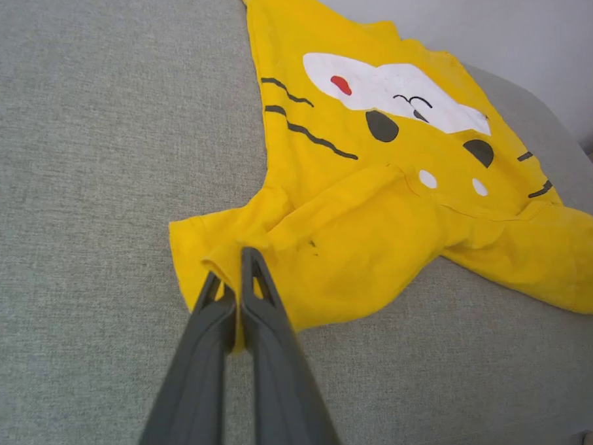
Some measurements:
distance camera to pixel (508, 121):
43.7 centimeters
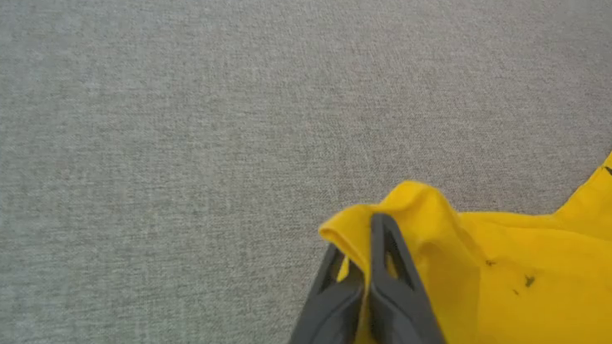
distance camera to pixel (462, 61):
23.8 centimeters
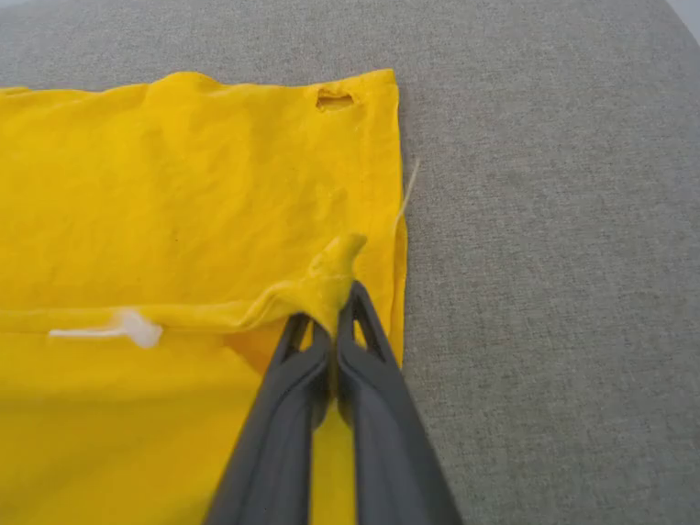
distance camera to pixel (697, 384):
17.3 centimeters
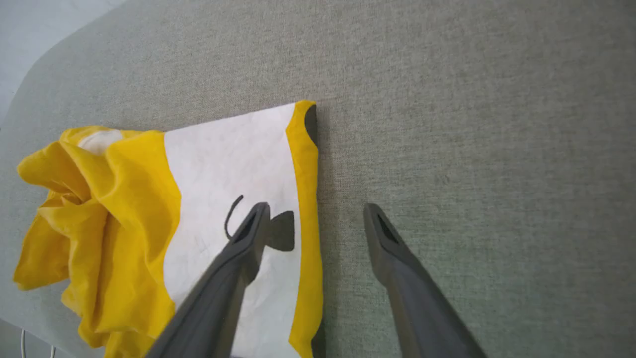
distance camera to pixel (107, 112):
23.6 centimeters
